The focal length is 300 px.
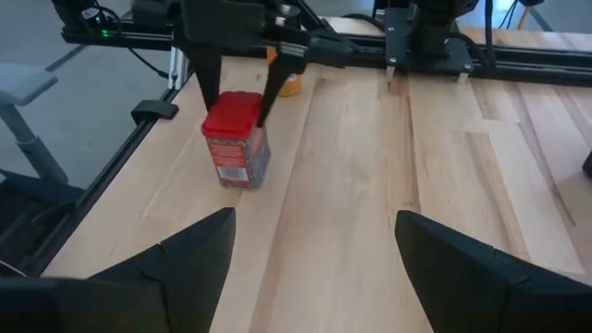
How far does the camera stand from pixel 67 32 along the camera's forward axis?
21.14 inches

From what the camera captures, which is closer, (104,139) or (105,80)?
(104,139)

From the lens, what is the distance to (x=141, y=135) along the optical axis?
15.11 inches

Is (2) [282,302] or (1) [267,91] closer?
(2) [282,302]

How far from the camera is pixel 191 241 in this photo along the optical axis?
0.251 ft

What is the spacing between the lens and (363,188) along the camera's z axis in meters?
0.322

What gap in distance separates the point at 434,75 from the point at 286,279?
38.7 cm

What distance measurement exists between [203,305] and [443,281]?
0.209 feet

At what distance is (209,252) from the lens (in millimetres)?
82

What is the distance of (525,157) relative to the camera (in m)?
0.347

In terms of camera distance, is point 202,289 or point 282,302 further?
point 282,302

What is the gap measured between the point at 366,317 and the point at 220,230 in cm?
19.6

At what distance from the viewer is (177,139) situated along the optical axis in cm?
37.8

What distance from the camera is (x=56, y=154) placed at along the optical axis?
4.858 ft

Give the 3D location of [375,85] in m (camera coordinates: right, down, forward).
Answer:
(0.121, -0.123, 0.447)

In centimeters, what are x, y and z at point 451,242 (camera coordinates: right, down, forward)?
(4.0, 1.9, 7.6)

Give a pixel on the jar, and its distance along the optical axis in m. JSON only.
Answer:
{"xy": [236, 139], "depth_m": 0.266}

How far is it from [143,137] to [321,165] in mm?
229
